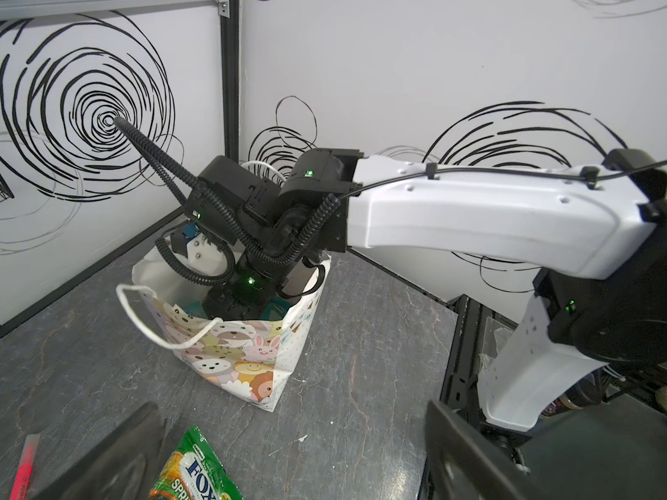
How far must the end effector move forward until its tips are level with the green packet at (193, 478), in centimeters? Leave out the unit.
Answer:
14.0
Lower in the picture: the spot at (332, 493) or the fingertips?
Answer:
the spot at (332, 493)
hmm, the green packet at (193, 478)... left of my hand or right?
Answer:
left
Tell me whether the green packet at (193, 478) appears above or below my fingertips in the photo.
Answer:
below
